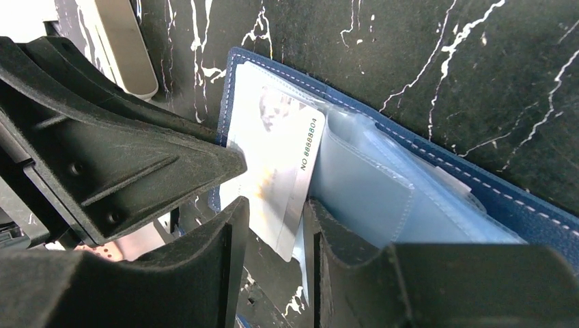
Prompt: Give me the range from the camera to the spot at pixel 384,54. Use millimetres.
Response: 105

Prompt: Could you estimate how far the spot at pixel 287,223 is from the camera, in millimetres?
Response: 164

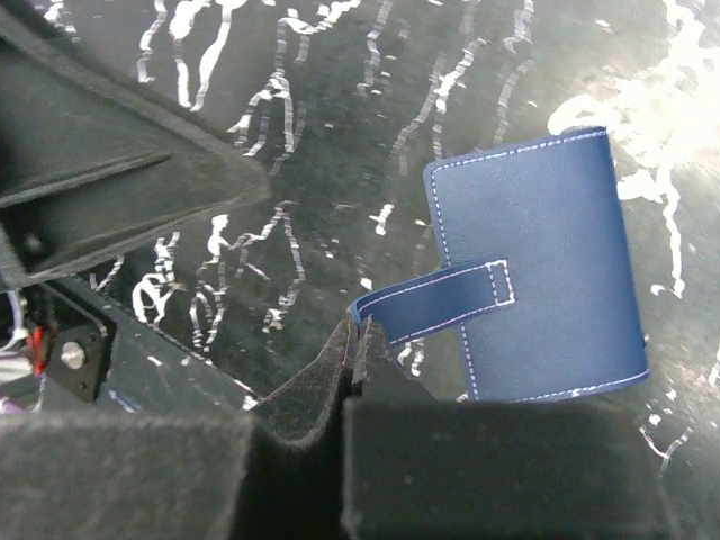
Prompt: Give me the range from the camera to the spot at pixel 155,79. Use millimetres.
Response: 291

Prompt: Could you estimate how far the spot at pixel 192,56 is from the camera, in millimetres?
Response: 277

